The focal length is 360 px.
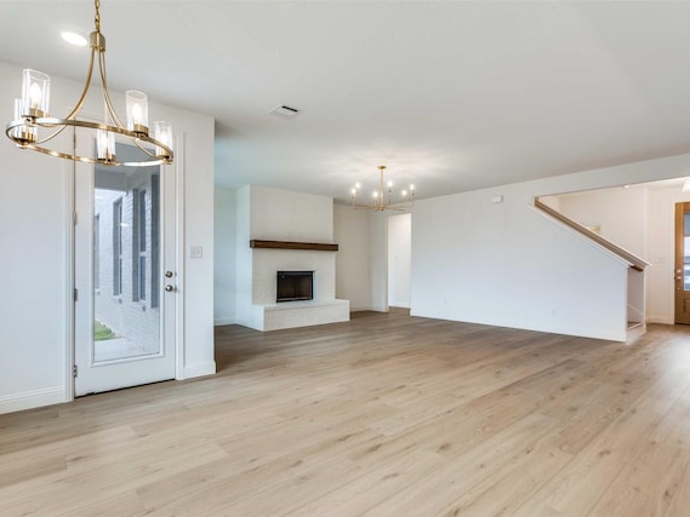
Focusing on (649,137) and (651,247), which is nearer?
(649,137)

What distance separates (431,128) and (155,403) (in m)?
3.66

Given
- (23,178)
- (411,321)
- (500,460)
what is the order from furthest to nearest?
(411,321) > (23,178) > (500,460)

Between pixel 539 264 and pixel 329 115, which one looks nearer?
pixel 329 115

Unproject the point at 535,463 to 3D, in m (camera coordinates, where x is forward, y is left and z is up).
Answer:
(2.02, -1.09, -1.17)

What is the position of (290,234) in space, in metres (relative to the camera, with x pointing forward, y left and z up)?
(7.29, 1.09, 0.49)

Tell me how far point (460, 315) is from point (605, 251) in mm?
2773

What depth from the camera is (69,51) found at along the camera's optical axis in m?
2.63

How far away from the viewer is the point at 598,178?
17.6 ft

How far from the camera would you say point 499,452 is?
7.06 ft

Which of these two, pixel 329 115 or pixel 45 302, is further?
pixel 329 115

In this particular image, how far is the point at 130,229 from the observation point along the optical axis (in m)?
3.40

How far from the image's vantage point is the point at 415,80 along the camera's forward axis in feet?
9.43

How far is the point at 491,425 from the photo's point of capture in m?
2.50

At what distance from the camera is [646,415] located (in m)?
2.62

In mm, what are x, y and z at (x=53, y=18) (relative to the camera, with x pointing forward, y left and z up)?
(2261, 1768, 1462)

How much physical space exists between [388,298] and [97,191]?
7.16 m

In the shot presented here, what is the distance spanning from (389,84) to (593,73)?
1.55 meters

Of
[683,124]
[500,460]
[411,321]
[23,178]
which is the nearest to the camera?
[500,460]

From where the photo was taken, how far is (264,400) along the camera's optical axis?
9.97 ft

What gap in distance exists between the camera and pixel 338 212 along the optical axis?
8.67 m

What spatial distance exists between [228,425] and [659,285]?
835 centimetres

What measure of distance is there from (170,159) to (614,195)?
8.40 m
